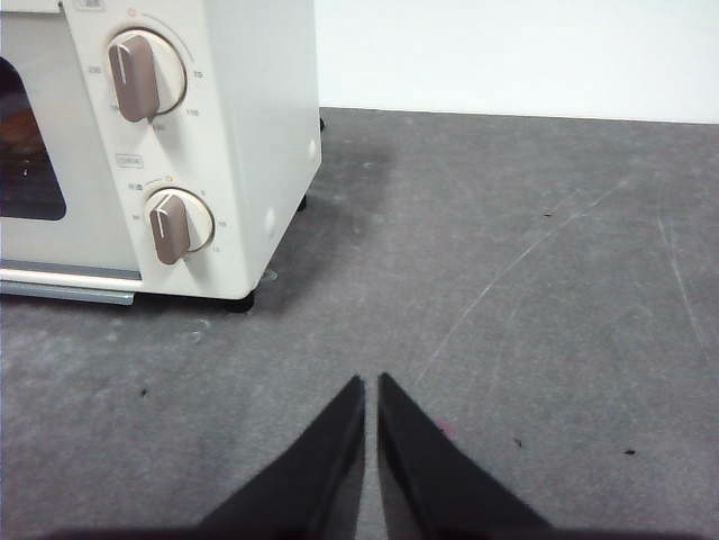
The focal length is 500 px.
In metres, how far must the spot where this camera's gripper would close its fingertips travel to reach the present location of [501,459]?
0.144

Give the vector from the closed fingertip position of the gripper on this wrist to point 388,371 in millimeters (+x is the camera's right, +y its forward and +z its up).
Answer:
(10, 163, -29)

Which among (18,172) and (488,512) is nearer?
(488,512)

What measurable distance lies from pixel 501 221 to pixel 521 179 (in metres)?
0.094

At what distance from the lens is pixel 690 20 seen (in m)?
0.579

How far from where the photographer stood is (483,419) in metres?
0.259

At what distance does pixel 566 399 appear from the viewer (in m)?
0.270

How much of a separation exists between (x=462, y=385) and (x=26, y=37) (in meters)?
0.269

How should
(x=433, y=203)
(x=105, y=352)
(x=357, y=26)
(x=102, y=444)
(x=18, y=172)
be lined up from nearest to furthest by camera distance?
(x=102, y=444) < (x=18, y=172) < (x=105, y=352) < (x=433, y=203) < (x=357, y=26)

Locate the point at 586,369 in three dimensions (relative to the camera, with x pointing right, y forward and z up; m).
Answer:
(0.124, 0.289, -0.057)

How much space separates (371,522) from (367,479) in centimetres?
2.0

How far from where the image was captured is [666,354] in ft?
0.980

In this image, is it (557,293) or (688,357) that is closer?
(688,357)

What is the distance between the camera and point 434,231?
16.55 inches

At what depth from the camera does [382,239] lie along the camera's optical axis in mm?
409

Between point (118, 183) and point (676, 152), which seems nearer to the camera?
point (118, 183)

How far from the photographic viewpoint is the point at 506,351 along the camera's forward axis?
300 millimetres

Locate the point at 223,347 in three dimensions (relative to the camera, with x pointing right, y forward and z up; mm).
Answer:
(-87, 302, -47)

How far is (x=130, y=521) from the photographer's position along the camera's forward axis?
0.698 ft

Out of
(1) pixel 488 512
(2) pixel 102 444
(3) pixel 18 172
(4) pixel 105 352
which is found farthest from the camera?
(4) pixel 105 352

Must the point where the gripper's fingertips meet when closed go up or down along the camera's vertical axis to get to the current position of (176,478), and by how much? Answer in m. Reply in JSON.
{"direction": "down", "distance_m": 0.065}

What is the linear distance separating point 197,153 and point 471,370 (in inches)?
7.31

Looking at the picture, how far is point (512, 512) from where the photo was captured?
0.068m

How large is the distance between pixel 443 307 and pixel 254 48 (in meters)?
0.191

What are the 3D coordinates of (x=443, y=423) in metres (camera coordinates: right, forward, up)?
(0.038, 0.256, -0.078)

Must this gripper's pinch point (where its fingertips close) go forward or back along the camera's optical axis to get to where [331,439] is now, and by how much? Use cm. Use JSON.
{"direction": "back", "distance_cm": 3.6}

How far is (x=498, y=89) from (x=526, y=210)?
0.903ft
